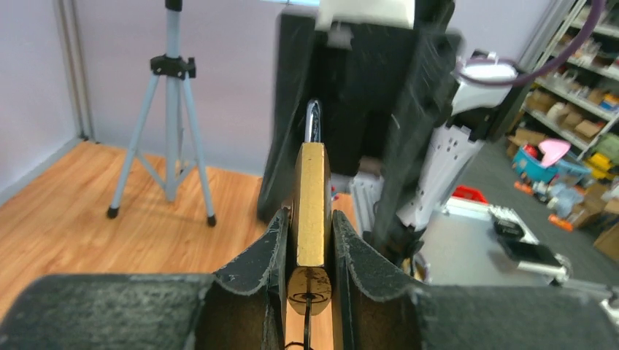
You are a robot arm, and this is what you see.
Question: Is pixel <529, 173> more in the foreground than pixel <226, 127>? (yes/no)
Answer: No.

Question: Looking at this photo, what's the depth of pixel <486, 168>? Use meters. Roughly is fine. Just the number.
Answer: 3.5

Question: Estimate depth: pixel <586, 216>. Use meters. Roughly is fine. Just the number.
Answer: 2.9

